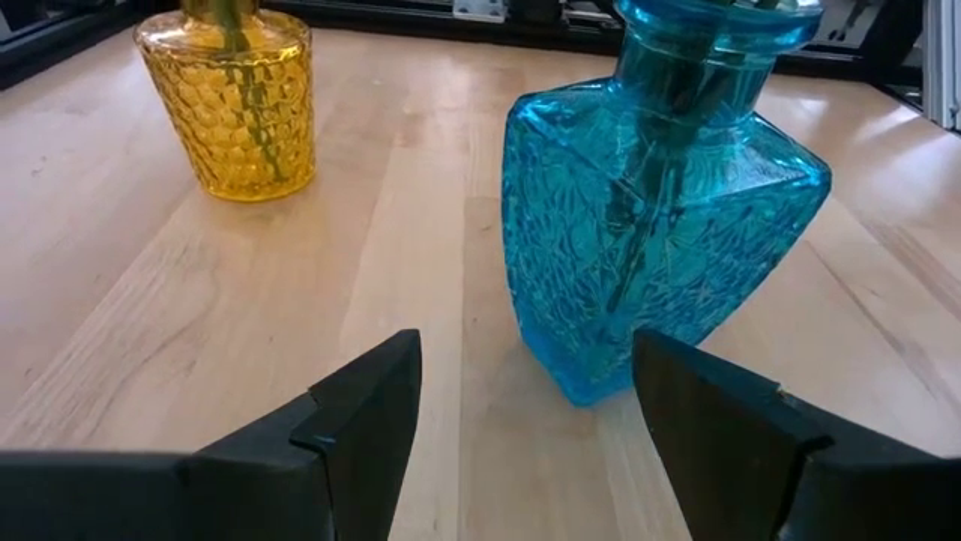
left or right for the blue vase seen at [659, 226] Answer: right
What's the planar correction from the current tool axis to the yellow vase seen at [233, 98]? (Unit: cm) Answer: left: 12.3, up: 5.6
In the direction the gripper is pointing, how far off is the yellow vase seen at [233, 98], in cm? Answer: 13.4
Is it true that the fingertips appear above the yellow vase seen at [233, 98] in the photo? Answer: no
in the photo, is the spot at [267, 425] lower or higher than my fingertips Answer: lower
